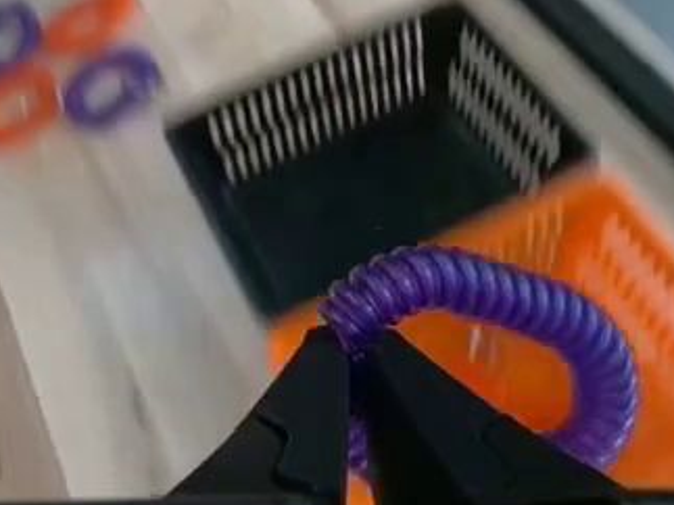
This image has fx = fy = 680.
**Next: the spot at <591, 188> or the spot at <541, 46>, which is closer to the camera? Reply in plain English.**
The nearer to the camera, of the spot at <591, 188> and the spot at <541, 46>, is the spot at <591, 188>.

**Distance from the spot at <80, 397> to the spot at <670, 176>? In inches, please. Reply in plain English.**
In the real scene, the spot at <670, 176> and the spot at <80, 397> are separated by 11.6 in, point to point.

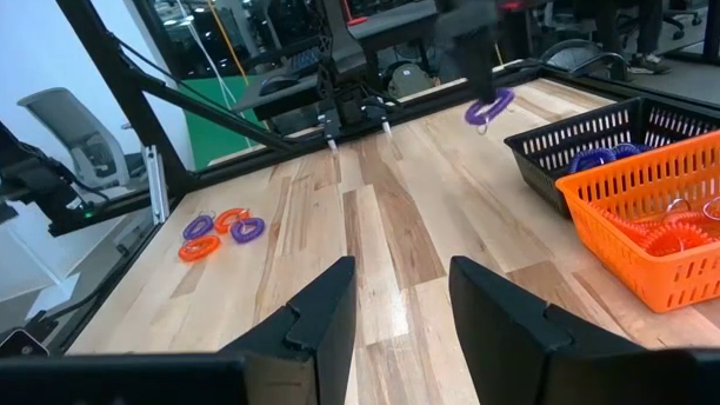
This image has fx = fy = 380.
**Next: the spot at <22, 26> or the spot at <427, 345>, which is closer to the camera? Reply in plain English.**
The nearer to the camera, of the spot at <22, 26> and the spot at <427, 345>, is the spot at <427, 345>.

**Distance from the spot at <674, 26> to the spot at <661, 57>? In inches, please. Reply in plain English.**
In the real scene, the spot at <661, 57> and the spot at <674, 26> are separated by 11.8 in, point to point.

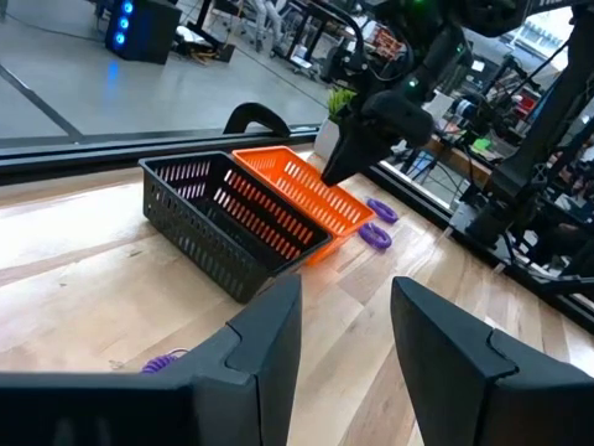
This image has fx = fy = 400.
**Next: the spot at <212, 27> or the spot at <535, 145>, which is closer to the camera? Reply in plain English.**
The nearer to the camera, of the spot at <212, 27> and the spot at <535, 145>, is the spot at <535, 145>.

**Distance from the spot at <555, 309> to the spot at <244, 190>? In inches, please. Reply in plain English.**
In the real scene, the spot at <244, 190> and the spot at <555, 309> are separated by 22.8 in, point to point.

